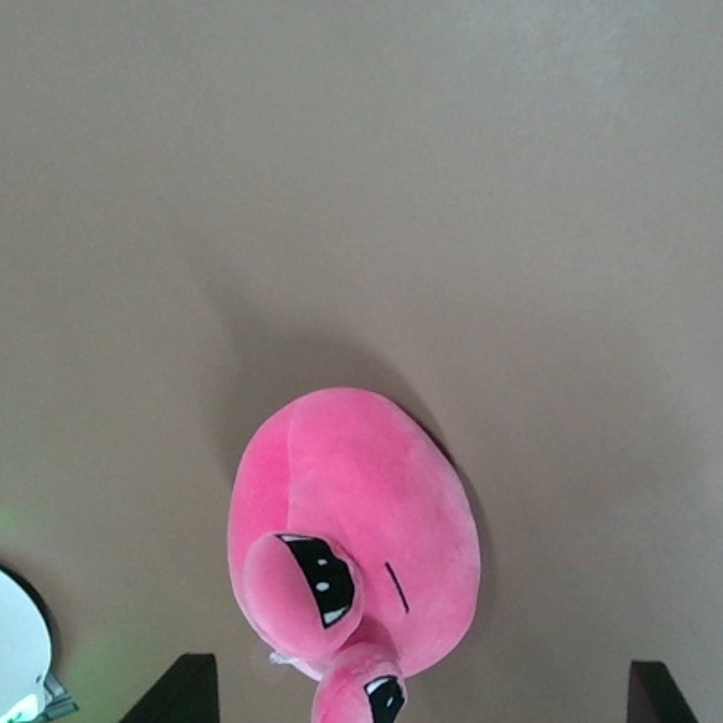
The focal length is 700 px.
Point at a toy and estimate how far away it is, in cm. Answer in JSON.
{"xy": [355, 562], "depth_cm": 36.2}
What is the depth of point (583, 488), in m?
0.457
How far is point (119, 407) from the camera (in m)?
0.495
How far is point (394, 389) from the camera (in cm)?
45.6
